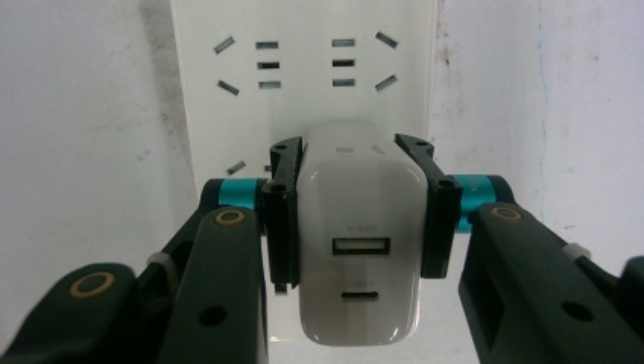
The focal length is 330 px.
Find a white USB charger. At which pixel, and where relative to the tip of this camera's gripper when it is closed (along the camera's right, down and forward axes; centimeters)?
(360, 251), offset (0.1, 1.1, -2.7)

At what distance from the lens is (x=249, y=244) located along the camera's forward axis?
2.65 inches

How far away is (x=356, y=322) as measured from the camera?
9.2cm

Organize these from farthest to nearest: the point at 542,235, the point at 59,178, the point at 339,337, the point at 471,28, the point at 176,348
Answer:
the point at 59,178, the point at 471,28, the point at 339,337, the point at 542,235, the point at 176,348

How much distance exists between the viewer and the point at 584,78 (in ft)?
0.451

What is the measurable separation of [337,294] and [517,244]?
4.5 centimetres

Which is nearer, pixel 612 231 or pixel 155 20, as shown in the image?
pixel 155 20

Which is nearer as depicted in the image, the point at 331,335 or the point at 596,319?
the point at 596,319

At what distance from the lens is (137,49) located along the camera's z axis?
0.451ft

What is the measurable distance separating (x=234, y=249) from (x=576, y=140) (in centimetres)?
15.5

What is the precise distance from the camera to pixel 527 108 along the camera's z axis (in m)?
0.141

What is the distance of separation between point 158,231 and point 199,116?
75mm

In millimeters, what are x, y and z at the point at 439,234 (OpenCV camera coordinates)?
(30, 14, 85)

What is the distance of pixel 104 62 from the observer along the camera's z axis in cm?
13.9

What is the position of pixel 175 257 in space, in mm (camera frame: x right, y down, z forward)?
(-34, 17, 76)

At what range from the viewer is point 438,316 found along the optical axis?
0.171m

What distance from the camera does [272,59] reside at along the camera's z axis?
4.34 inches

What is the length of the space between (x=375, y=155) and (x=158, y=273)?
54mm
